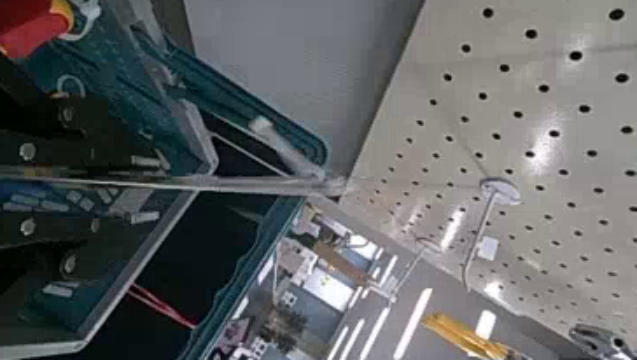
Check whether the point at x=62, y=303 lies at a greater depth than the point at x=504, y=250. True or false? Answer: False.
Determine the distance from the point at x=186, y=109 to the point at x=62, y=303. Answer: 0.193 m.
Given the point at x=567, y=30 and the point at x=429, y=159, return the one closer to the camera. Answer: The point at x=567, y=30.
Tell me the distance from the camera to the point at x=578, y=93. Answer: 0.246 m.
